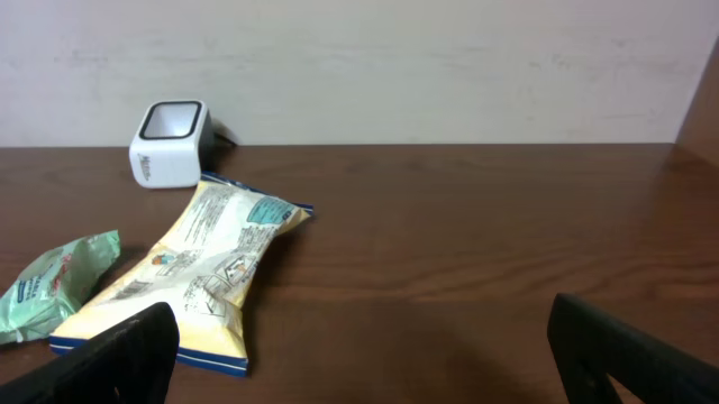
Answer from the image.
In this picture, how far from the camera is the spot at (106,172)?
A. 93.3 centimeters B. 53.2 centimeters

B. 53.2 centimeters

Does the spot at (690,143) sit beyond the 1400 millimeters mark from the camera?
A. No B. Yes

A. No

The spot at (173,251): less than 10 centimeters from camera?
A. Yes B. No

B. No

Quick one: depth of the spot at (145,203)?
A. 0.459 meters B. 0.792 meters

A. 0.459 meters

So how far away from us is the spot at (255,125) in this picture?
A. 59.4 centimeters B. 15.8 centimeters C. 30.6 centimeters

A. 59.4 centimeters

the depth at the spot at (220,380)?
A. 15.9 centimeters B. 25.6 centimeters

B. 25.6 centimeters

